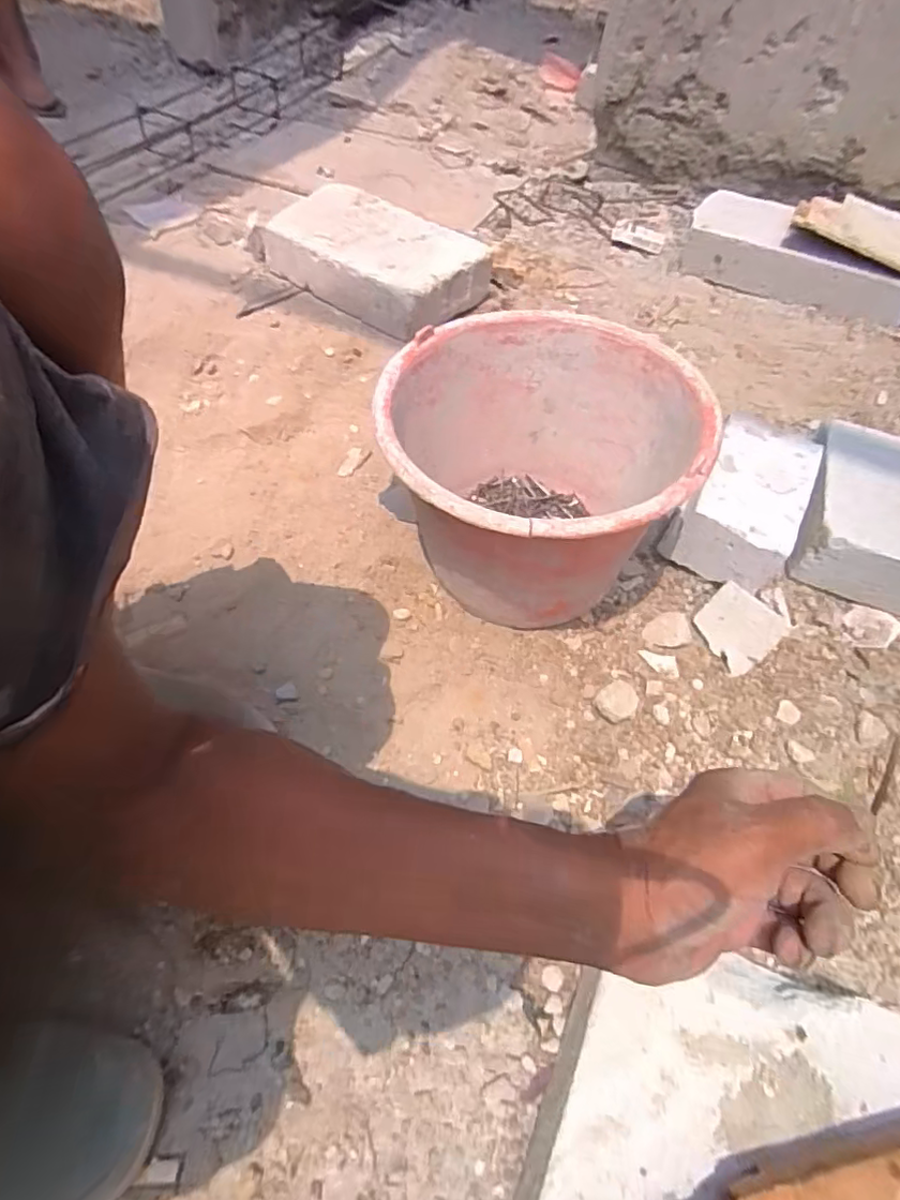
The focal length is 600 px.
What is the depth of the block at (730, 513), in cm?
66.3
